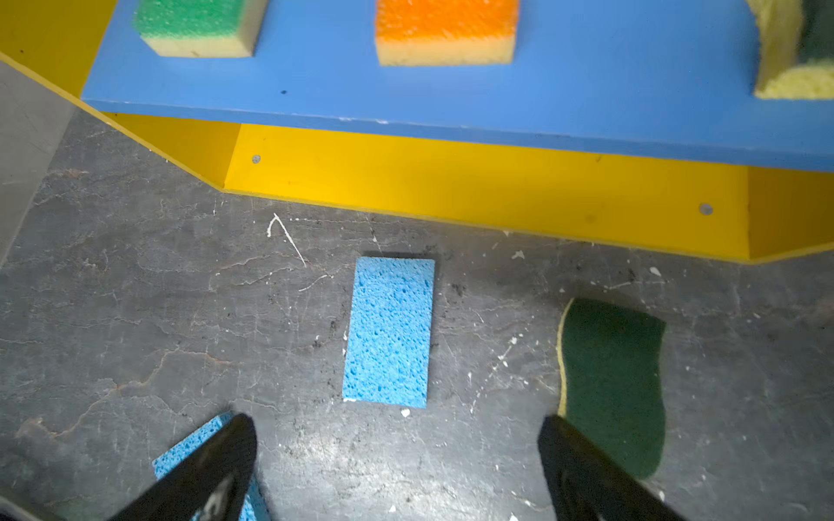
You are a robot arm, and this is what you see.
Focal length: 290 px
**Packing a shelf left to right in the order shown in the photo, does the orange sponge at (427, 31) go in before or after the green sponge at (183, 28)?
1. after
2. before**
1. after

**After swapping the positions of the green sponge at (183, 28) and the orange sponge at (427, 31) in an editor, which side of the orange sponge at (427, 31) is the green sponge at (183, 28) on, right or left?
1. right
2. left**
1. right

